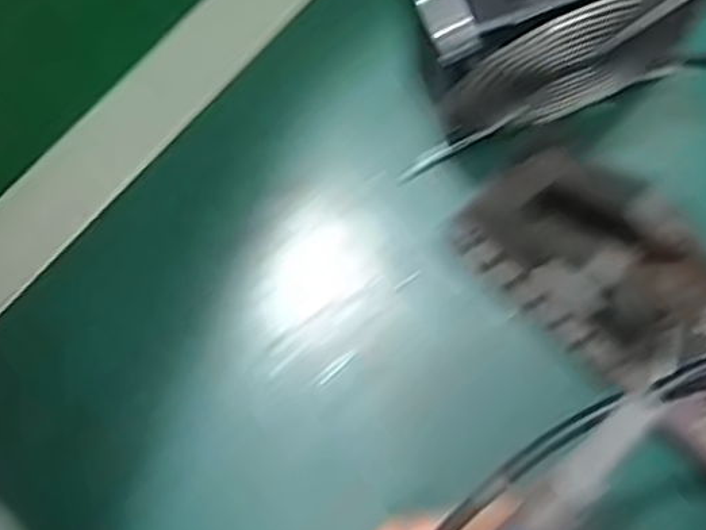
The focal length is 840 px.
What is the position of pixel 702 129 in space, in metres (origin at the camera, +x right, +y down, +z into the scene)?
(0.175, -0.068, 0.399)

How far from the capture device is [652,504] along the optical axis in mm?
361

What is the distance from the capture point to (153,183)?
1.370 ft

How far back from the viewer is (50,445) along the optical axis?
0.37 m

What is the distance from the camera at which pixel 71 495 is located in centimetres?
37.1

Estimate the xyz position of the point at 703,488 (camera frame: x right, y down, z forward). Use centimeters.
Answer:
(14.5, 8.9, 35.5)

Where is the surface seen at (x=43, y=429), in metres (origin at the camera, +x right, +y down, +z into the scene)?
(-0.124, 0.063, 0.374)

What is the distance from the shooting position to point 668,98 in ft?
1.30

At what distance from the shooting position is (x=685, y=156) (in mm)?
407

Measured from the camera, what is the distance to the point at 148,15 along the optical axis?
1.740ft

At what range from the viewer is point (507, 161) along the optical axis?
1.287 ft

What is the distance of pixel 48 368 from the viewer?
38.3 centimetres
